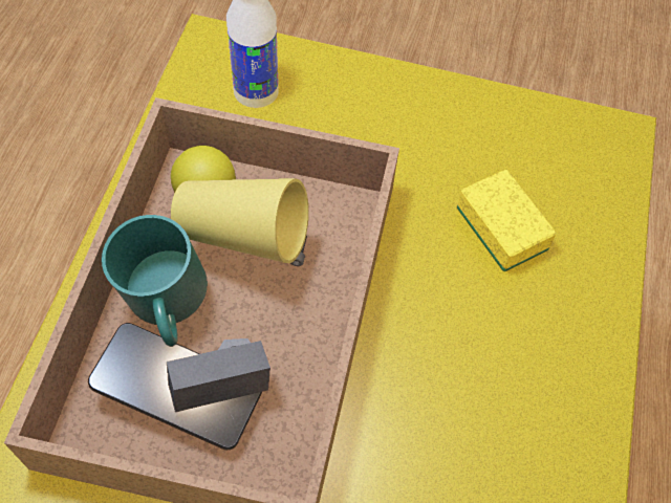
Check: the cup at 245,215 nearer than 50 centimeters to camera? Answer yes or no.
no

Tell me how far into the scene the mug at 152,266 sits, measured from the camera.
Looking through the camera, the mug at 152,266 is about 86.0 centimeters away.

Compare the spot at 547,1 with the sponge at 505,220: which one is closer to the camera?
The nearer to the camera, of the spot at 547,1 and the sponge at 505,220, is the sponge at 505,220.

Where along the depth axis is the phone at 149,392, counting from the camera?
The phone at 149,392 sits 78.4 centimeters from the camera.

